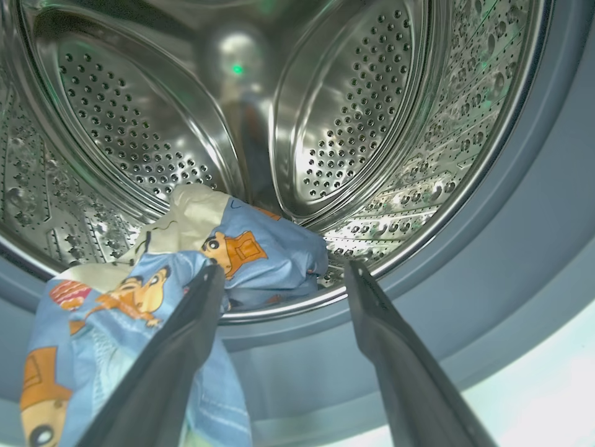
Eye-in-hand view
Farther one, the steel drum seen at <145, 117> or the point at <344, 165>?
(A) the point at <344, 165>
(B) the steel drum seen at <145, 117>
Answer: (A)
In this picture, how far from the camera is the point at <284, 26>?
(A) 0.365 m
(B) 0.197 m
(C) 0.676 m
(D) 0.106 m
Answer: (A)
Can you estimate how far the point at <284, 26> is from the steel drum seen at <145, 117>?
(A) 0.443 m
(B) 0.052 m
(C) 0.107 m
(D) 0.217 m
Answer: (D)
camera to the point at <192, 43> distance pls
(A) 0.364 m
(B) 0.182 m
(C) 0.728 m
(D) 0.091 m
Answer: (A)
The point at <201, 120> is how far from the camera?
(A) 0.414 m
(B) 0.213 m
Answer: (A)
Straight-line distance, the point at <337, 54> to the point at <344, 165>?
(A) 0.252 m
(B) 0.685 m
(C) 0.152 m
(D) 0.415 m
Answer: (C)
